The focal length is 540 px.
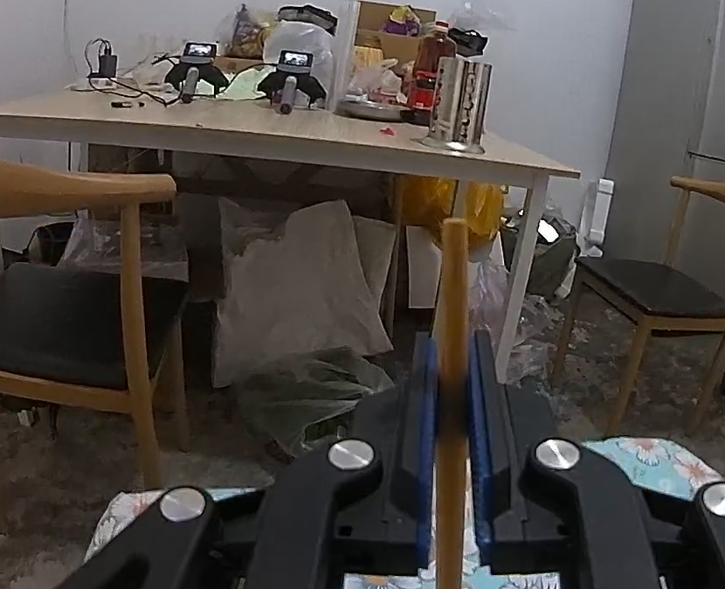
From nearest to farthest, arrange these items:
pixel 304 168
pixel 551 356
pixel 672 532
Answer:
pixel 672 532
pixel 551 356
pixel 304 168

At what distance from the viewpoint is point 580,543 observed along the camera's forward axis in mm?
63

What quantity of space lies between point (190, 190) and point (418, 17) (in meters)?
1.116

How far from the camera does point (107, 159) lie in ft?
4.874

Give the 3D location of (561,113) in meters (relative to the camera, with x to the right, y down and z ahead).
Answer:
(0.862, -0.786, 2.137)

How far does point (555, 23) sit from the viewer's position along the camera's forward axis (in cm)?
198.0

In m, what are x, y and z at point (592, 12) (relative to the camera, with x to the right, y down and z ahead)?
(0.992, -1.231, 1.967)

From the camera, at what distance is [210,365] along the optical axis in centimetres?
144.3

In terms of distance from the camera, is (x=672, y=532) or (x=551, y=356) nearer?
(x=672, y=532)

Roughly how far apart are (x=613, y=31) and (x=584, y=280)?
1371mm

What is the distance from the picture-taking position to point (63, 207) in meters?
0.544

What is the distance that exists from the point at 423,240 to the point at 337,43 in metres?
0.772

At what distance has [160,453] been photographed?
3.724 ft

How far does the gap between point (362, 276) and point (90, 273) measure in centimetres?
79.4

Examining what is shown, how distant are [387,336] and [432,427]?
5.232 ft

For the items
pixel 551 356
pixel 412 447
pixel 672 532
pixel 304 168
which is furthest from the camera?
pixel 304 168

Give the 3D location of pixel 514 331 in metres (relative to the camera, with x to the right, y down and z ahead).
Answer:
(0.307, 0.080, 1.069)

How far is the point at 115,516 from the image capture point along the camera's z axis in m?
0.381

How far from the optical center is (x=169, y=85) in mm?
1288

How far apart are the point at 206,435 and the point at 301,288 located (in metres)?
0.470

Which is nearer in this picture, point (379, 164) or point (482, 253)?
point (379, 164)

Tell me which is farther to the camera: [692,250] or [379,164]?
[692,250]

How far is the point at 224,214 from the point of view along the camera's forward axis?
146.4cm
